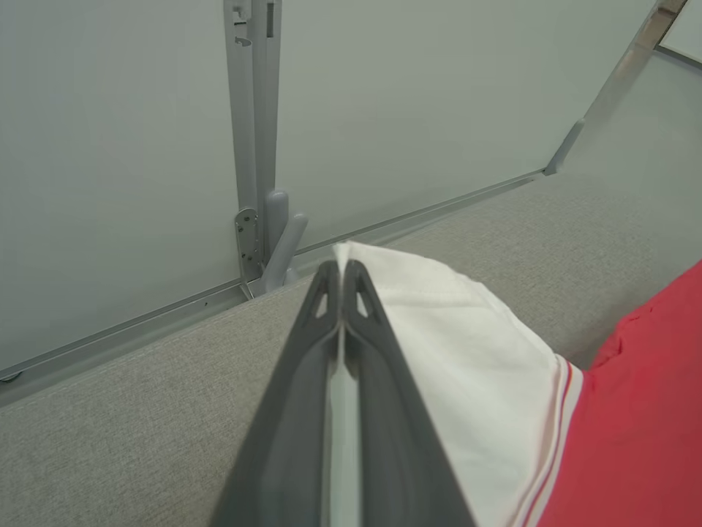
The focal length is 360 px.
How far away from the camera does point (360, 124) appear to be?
57.4 cm

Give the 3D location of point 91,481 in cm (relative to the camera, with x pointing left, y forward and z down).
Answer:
(14.3, 18.6, 12.1)

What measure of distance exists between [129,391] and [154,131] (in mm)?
287

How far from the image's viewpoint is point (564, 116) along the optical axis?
3.147 ft

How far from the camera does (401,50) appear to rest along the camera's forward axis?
0.517 m

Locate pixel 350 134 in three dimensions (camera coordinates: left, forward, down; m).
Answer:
(0.001, 0.577, -0.211)

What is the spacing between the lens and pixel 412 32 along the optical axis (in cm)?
50.6

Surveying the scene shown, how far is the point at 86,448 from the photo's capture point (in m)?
0.198

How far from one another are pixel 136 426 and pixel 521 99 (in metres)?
0.898

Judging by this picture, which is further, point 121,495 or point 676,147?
point 676,147

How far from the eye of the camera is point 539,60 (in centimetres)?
72.9

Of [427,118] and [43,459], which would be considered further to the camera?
[427,118]

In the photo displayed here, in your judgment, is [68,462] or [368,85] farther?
[368,85]

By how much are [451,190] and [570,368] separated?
671 mm

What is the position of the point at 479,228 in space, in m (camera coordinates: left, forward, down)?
(-0.145, 0.411, -0.041)

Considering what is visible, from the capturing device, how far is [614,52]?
876mm

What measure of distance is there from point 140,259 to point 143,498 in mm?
375

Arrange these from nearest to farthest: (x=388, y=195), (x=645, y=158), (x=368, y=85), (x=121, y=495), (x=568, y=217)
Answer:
1. (x=121, y=495)
2. (x=568, y=217)
3. (x=368, y=85)
4. (x=388, y=195)
5. (x=645, y=158)

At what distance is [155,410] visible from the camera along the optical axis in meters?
0.220

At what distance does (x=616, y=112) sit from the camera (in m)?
2.101

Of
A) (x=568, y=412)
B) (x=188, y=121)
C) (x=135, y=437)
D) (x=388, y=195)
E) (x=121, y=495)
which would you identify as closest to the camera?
(x=121, y=495)

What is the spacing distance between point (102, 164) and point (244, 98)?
17.9 centimetres

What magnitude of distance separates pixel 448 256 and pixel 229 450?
26.1cm
